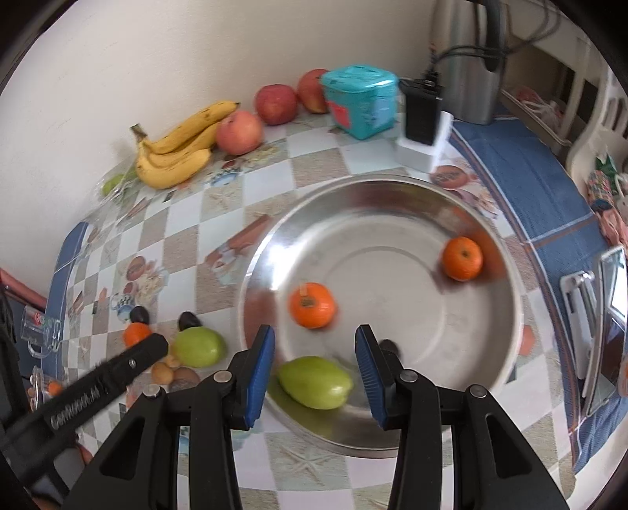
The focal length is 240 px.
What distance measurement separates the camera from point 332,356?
0.617 ft

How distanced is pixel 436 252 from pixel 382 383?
0.550 feet

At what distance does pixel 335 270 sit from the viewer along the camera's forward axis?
0.22 meters

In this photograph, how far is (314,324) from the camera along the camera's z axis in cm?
18.2

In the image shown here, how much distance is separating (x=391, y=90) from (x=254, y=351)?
0.31 meters

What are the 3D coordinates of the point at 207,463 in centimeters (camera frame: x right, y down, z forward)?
(-2.5, 4.7, 4.0)

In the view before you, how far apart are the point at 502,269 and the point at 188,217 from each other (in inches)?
14.36

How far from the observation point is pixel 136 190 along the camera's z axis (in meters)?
0.40

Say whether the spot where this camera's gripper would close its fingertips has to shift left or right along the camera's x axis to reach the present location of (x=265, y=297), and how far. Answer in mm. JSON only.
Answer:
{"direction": "left", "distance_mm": 43}

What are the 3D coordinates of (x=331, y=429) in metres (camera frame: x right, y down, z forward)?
(0.013, 0.115, 0.146)

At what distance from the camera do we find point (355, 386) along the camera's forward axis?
0.17 meters

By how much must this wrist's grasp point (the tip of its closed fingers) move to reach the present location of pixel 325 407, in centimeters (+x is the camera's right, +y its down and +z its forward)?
(0.8, 6.1, 2.1)

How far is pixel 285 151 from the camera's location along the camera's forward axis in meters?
0.30

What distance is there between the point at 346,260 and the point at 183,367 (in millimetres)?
202

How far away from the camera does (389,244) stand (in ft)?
0.71

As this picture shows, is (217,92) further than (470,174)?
Yes

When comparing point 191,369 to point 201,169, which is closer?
point 191,369

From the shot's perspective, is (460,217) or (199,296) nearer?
(460,217)

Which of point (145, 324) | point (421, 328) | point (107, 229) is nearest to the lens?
point (421, 328)

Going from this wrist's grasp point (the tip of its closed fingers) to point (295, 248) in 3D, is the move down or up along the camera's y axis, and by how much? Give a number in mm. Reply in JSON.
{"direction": "up", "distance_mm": 57}

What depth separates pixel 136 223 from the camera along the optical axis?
33.7 cm

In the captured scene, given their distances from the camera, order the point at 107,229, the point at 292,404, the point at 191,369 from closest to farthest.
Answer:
the point at 292,404 < the point at 191,369 < the point at 107,229

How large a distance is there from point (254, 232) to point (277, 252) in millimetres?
57

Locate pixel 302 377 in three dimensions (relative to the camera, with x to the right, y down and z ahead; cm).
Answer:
(-0.7, 7.6, 15.7)

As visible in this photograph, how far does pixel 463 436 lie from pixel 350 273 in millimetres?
173

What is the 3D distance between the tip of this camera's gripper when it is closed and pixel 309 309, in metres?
0.05

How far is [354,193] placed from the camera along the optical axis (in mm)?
219
